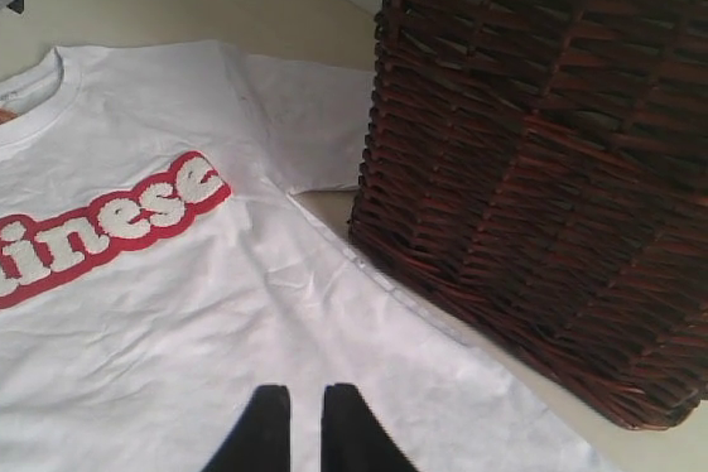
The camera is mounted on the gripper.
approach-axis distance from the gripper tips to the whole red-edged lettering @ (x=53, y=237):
15.0 inches
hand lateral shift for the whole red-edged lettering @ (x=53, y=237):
Left 7.8 inches
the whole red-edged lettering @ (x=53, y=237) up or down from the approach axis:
Down
